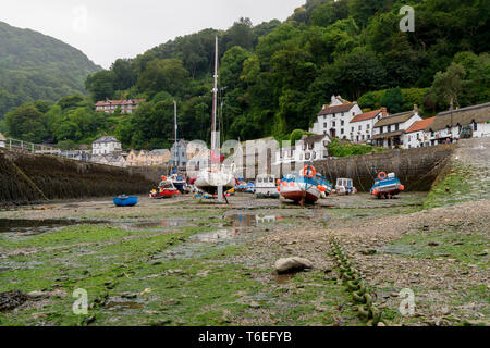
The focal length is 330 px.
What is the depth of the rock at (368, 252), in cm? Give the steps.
Edge pixels: (359, 252), (377, 251)
Real size ~ 37.1 cm
Apparent size = sqrt((377 - 359)**2 + (252 - 251)**2) = 18 px
Depth = focal length * real size / apparent size = 330 * 37.1 / 18 = 680.2 cm
